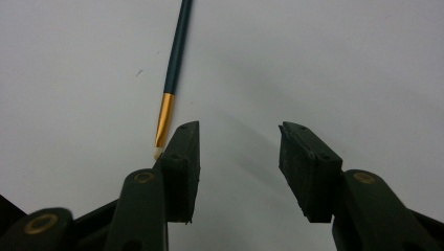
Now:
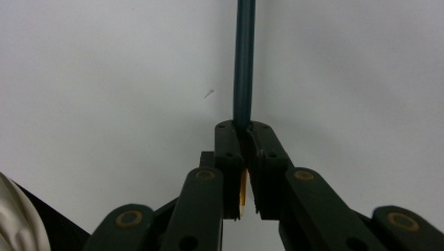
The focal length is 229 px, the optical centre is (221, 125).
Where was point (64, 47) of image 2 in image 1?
[35, 57]
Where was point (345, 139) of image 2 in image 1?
[246, 89]
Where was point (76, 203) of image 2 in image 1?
[32, 187]
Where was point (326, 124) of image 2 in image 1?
[228, 80]
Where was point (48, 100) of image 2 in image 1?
[18, 97]
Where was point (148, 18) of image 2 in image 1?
[93, 30]
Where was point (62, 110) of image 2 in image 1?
[28, 102]
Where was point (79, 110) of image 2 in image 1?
[41, 100]
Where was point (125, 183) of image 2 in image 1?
[76, 158]
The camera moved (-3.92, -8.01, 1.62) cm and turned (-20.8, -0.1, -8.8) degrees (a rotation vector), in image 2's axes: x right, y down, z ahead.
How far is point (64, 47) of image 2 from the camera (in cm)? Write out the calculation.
In image 1: (35, 57)
Lens distortion: small
Without the rotation = (35, 57) rotated by (20.8, 0.1, 8.8) degrees = (15, -87)
Parallax in y = -87 - 47 = -134 px
Pixels from centre = -87 - 125 = -212 px
Depth = (focal length × move down - pixels from centre × move ahead) / parallax = (229 × (-8.01) - (-212) × 1.62) / (-134) = (-1834.29 - (-343.44)) / (-134) = -1490.85 / (-134) = 11.1 cm
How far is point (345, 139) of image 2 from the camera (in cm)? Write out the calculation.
In image 1: (246, 89)
Lens distortion: small
Without the rotation = (246, 89) rotated by (20.8, 0.1, 8.8) degrees = (263, 0)
Parallax in y = 0 - 139 = -139 px
Pixels from centre = 0 - 125 = -125 px
Depth = (focal length × move down - pixels from centre × move ahead) / parallax = (229 × (-8.01) - (-125) × 1.62) / (-139) = (-1834.29 - (-202.5)) / (-139) = -1631.79 / (-139) = 11.7 cm
